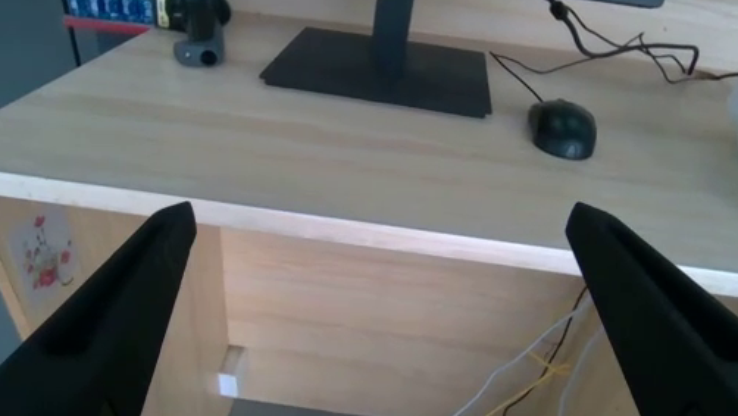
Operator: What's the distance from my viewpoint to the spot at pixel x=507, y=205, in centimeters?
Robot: 32.3
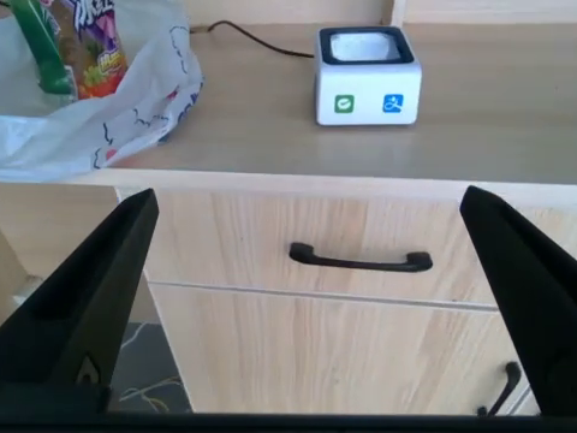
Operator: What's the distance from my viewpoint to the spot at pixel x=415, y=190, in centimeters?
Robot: 23.7
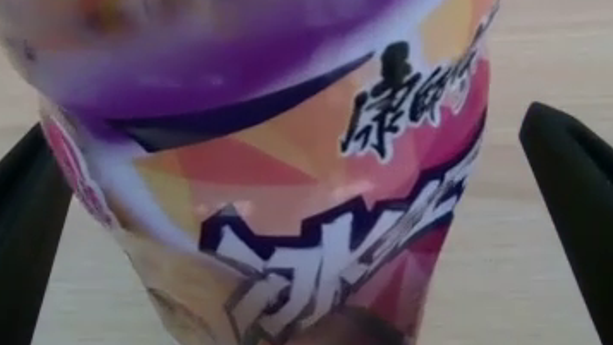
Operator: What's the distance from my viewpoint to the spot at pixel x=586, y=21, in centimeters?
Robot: 32.0
